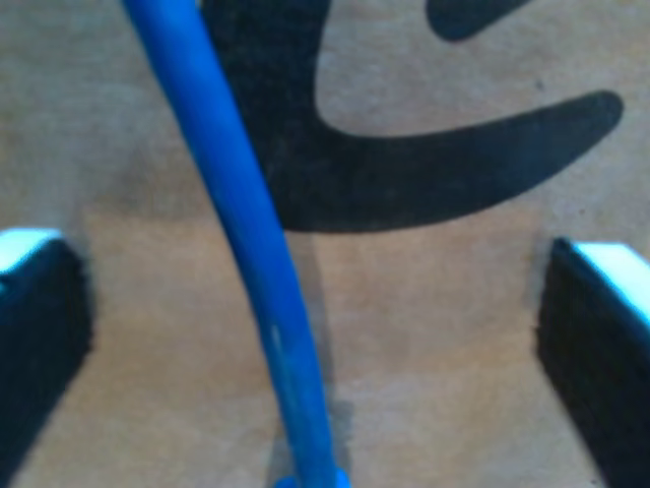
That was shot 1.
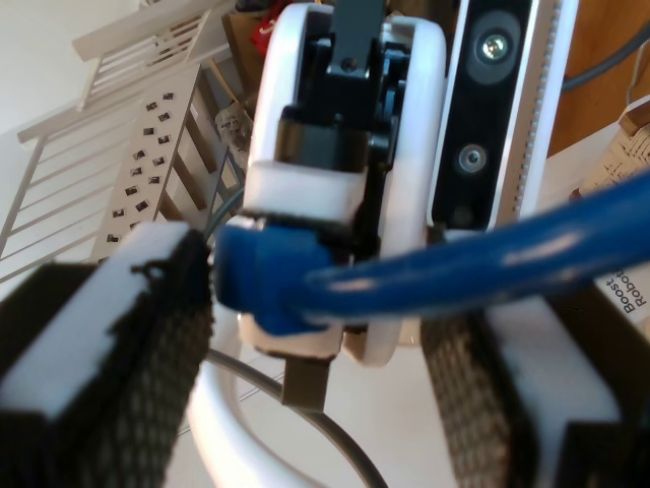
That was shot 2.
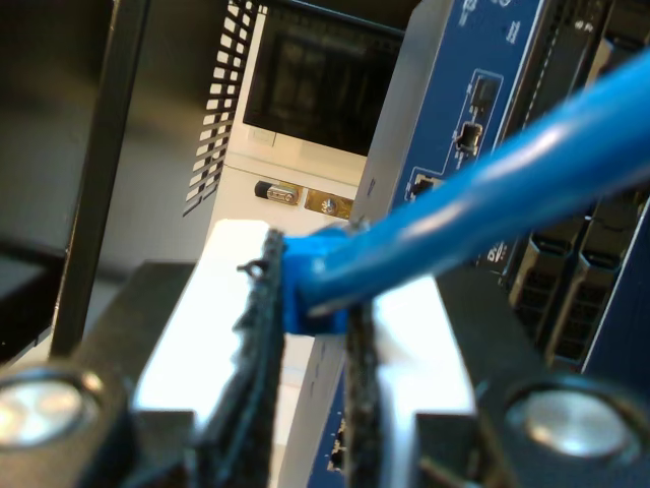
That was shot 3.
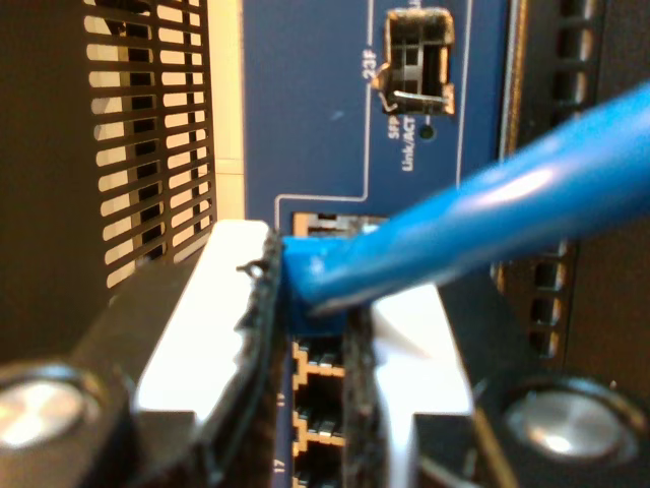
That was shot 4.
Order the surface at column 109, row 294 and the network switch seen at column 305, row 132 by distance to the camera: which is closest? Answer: The network switch seen at column 305, row 132 sits closer.
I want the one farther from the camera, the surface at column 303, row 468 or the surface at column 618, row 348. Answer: The surface at column 303, row 468, it's more distant.
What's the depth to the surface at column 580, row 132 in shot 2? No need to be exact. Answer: Looks like 2.32 metres.
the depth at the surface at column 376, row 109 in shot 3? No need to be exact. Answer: 2.75 metres from the camera.
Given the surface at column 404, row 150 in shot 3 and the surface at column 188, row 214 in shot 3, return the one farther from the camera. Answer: It's the surface at column 188, row 214 in shot 3.
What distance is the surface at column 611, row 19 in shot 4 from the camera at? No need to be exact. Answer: Looks like 0.08 metres.
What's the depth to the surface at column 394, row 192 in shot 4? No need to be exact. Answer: Looks like 0.11 metres.
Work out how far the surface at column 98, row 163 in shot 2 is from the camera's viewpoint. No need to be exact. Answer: Its depth is about 3.60 metres.
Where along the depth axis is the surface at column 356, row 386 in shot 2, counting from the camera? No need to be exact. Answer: Approximately 1.58 metres.
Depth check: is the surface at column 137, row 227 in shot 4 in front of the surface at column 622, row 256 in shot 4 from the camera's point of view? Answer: no
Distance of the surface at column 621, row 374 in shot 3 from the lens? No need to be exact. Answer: The camera is 0.36 metres from the surface at column 621, row 374 in shot 3.
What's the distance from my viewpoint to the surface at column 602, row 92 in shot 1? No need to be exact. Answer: 0.08 metres from the camera.
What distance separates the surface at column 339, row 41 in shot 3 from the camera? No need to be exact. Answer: It's 2.65 metres away.
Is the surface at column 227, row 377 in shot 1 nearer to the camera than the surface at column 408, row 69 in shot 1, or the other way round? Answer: The nearer one is the surface at column 408, row 69 in shot 1.
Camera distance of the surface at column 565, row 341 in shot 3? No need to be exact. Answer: It's 0.35 metres away.
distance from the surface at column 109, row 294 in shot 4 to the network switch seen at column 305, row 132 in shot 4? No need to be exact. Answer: Best guess: 0.29 metres.
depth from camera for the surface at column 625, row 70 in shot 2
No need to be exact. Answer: It's 1.93 metres away.
